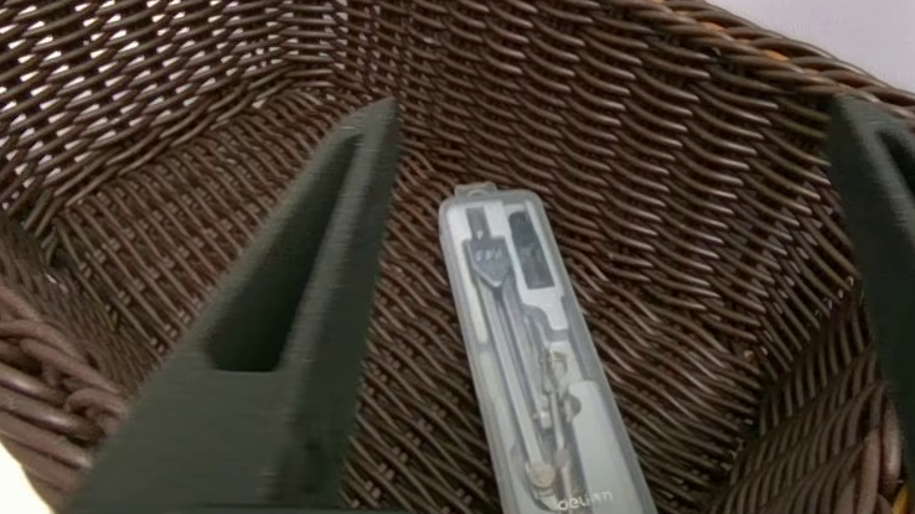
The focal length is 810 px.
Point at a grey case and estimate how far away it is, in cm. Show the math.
Location: (543, 383)
Endpoints: (475, 390), (600, 362)
Size in pixels = sqrt((600 - 475)**2 + (390 - 362)**2) = 128 px
Actual size ~ 3.6 cm
Depth = focal length * actual size / size in pixels = 810 * 3.6 / 128 = 22.8 cm
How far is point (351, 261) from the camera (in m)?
0.094
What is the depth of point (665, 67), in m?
0.243
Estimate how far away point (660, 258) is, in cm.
27.3
